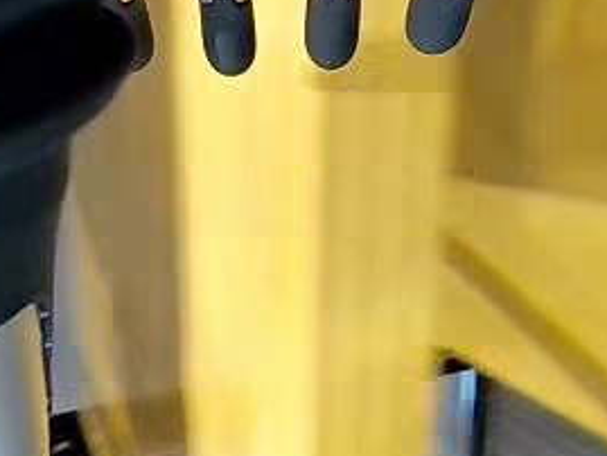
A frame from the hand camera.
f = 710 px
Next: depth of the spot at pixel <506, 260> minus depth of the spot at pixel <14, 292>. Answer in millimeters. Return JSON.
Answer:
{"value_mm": 575}
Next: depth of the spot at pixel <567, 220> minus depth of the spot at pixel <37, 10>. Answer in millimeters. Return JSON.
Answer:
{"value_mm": 520}
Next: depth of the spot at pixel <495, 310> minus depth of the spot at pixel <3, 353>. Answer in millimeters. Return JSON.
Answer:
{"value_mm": 593}
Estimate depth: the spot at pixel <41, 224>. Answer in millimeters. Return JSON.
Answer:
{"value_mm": 69}
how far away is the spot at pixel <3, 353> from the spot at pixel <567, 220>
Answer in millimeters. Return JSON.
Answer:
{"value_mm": 555}
